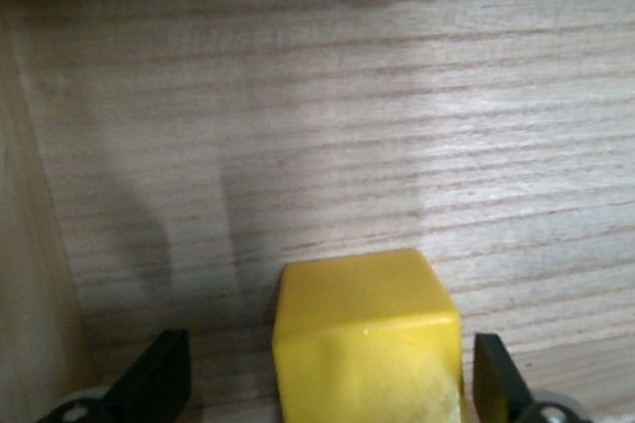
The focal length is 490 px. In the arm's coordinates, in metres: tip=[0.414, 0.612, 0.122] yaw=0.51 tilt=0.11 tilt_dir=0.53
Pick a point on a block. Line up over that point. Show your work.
Block: at (366, 362)
Going straight down, the gripper lands at: (336, 346)
Error right in the image ~ 0.006 m
Error up in the image ~ 0.011 m (measured parallel to the ground, though from here the point appears below the landing spot)
Image right, in the arm's axes = (cos(yaw), sin(yaw)) = (cos(0.51), sin(0.51)) = (0.873, 0.488)
Image up, in the arm's axes = (-sin(yaw), cos(yaw)) = (-0.488, 0.873)
Move = error right * image right + error up * image up = 0.006 * (0.873, 0.488) + 0.011 * (-0.488, 0.873) = (0.000, 0.013) m
New position = tip + move = (0.414, 0.612) + (0.000, 0.013) = (0.414, 0.625) m
Length of the move = sqrt(0.000**2 + 0.013**2) = 0.013 m
Already lined up (within 0.02 m)? 0.013 < 0.02, so yes
